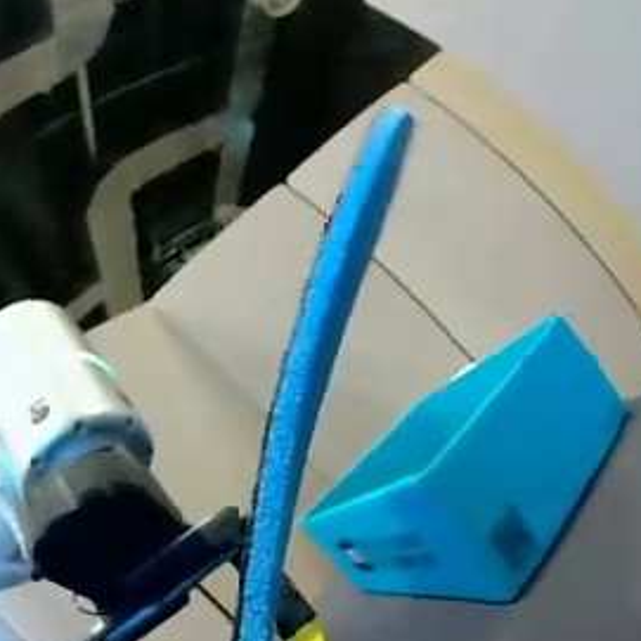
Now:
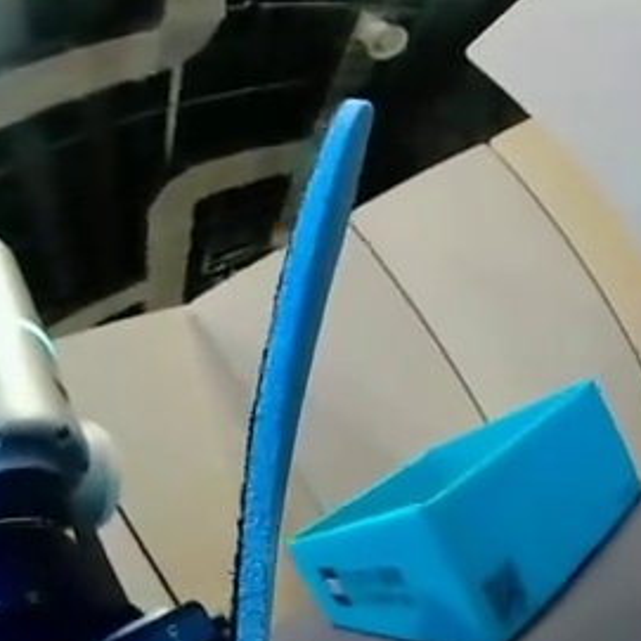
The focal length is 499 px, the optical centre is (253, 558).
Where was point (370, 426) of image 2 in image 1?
[354, 380]
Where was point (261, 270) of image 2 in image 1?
[217, 249]
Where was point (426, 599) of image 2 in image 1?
[442, 556]
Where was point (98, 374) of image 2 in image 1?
hidden
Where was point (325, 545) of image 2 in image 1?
[338, 519]
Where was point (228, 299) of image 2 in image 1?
[188, 284]
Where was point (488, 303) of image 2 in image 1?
[444, 237]
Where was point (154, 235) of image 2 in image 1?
[98, 236]
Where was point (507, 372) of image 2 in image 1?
[483, 310]
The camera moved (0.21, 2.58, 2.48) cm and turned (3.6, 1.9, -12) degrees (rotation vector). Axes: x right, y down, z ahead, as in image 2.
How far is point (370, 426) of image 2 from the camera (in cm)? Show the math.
In image 1: (354, 380)
Lens distortion: too large to triangulate
Depth by eye ≈ 192.1 cm
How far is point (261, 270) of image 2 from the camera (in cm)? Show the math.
In image 1: (217, 249)
Lens distortion: too large to triangulate
Depth by eye ≈ 186.8 cm
